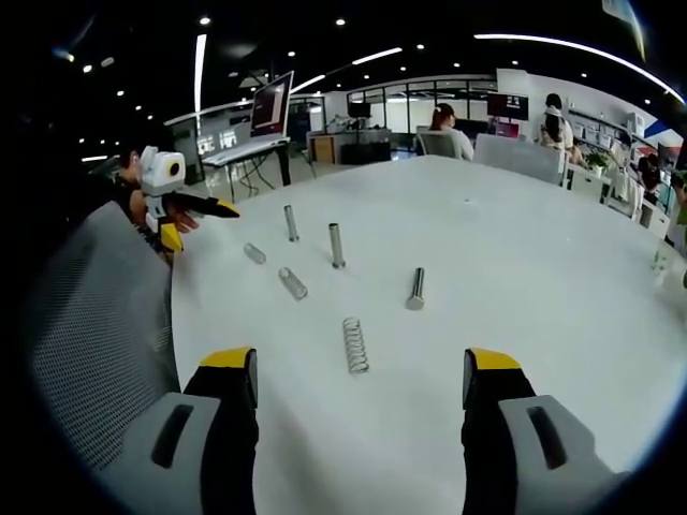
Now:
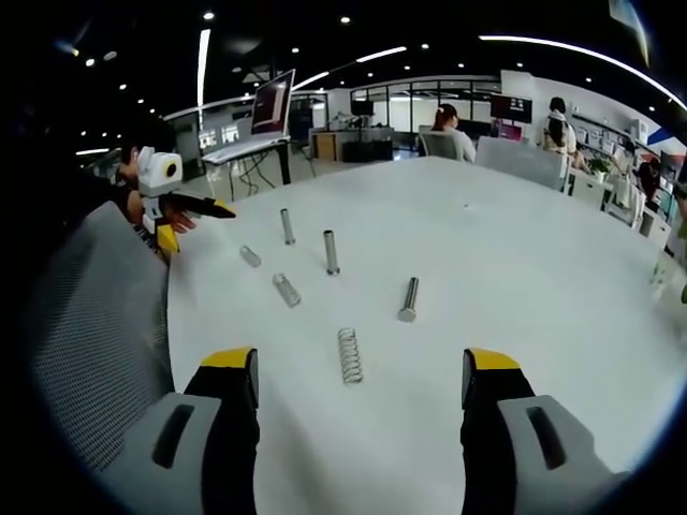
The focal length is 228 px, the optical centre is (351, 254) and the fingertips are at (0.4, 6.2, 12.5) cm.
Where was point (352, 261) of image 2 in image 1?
[357, 255]
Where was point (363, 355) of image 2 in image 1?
[367, 345]
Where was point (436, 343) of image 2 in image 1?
[443, 331]
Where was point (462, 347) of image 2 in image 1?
[464, 343]
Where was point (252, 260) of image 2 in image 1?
[257, 257]
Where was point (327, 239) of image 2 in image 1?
[333, 232]
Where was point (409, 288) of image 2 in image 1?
[416, 277]
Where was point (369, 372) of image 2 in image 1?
[375, 362]
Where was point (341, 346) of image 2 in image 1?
[346, 335]
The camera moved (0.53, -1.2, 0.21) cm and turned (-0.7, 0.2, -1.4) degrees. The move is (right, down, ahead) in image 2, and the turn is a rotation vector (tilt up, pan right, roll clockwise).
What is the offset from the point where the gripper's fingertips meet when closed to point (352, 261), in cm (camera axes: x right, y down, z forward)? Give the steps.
Same point in image 1: (357, 255)
Lens distortion: small
Corrected for the turn = (357, 255) rotated by (0.7, -0.2, 1.4) degrees = (356, 252)
Shift in y = 252 - 261 = -9 px, too small to triangulate
Depth ≈ 31.5 cm
Right of the camera = (x - centre x) × depth / focal length = (352 - 351) × 31.5 / 228 = 0.1 cm
Down from the camera = (y - centre y) × depth / focal length = (261 - 254) × 31.5 / 228 = 1.0 cm
From the fingertips = (right, down, depth) - fingertips = (0.1, 1.0, 31.5) - (0.4, 6.2, 12.5) = (-0.3, -5.2, 19.0) cm
Would the fingertips close on that exact spot? no
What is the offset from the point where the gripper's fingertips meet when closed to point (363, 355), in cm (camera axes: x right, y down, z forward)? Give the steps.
Same point in image 1: (367, 345)
Lens distortion: too large to triangulate
Depth ≈ 18.8 cm
Right of the camera ≈ 1.0 cm
Down from the camera ≈ 9.0 cm
From the fingertips = (right, down, depth) - fingertips = (1.0, 9.0, 18.8) - (0.4, 6.2, 12.5) = (0.6, 2.8, 6.3) cm
Would the fingertips close on that exact spot? no
